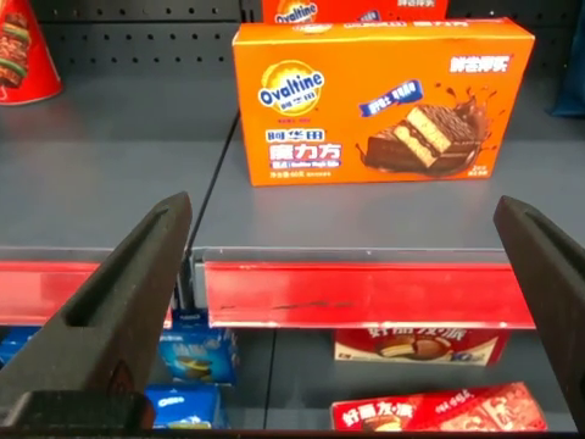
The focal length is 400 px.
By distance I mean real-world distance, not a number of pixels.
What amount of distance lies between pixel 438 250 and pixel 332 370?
17.60 inches

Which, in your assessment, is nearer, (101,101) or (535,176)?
(535,176)

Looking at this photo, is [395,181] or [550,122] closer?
[395,181]

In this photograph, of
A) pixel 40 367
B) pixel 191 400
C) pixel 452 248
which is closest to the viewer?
pixel 40 367

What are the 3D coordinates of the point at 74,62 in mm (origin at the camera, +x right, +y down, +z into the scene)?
(-254, -184, 483)

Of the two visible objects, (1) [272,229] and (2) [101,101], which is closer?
(1) [272,229]

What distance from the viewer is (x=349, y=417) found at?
1.528ft

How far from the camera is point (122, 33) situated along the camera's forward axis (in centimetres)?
45.9

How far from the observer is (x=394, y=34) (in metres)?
0.230

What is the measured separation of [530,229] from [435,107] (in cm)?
17.1

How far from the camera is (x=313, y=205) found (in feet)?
0.900

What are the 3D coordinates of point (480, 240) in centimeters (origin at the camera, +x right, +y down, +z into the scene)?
(11.5, 1.3, 23.6)

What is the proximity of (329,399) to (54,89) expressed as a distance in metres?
0.529

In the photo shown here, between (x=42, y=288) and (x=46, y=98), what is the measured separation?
26.5cm

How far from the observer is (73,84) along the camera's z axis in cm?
45.9

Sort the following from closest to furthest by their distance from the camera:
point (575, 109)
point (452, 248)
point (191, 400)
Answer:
point (452, 248) < point (575, 109) < point (191, 400)

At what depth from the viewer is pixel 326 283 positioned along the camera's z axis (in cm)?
24.0

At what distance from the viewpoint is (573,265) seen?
0.290 feet

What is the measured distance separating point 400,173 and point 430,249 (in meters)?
0.072

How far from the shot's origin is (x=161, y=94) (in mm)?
431

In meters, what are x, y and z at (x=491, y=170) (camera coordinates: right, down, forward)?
(0.144, -0.036, 0.280)

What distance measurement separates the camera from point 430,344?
600 millimetres

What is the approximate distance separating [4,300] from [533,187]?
35.9 centimetres
